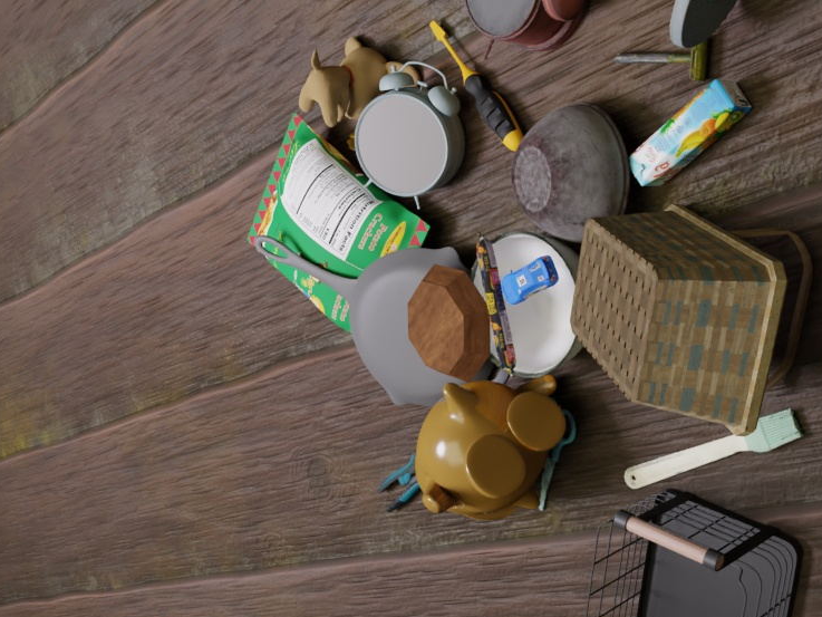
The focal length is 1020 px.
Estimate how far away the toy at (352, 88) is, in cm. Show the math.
Opposite edges: (298, 106), (420, 78)
True size across the line of sight ~ 14.8 cm
Size in pixels = sqrt((420 - 298)**2 + (106 - 78)**2) = 125 px
Distance = focal length * true size / size in pixels = 1020 * 14.8 / 125 = 120.8 cm
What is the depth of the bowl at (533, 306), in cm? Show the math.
Opposite edges: (527, 232), (527, 378)
True size across the line of sight ~ 15.5 cm
Size in pixels = 378 - 232 = 146 px
Distance = focal length * true size / size in pixels = 1020 * 15.5 / 146 = 108.3 cm
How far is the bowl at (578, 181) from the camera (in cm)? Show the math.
Opposite edges: (576, 103), (576, 243)
True size across the line of sight ~ 14.0 cm
Size in pixels = 243 - 103 = 140 px
Distance = focal length * true size / size in pixels = 1020 * 14.0 / 140 = 102.0 cm
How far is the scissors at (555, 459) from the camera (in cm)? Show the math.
Opposite edges: (572, 414), (539, 511)
True size across the line of sight ~ 11.4 cm
Size in pixels = sqrt((572 - 539)**2 + (511 - 414)**2) = 102 px
Distance = focal length * true size / size in pixels = 1020 * 11.4 / 102 = 114.0 cm
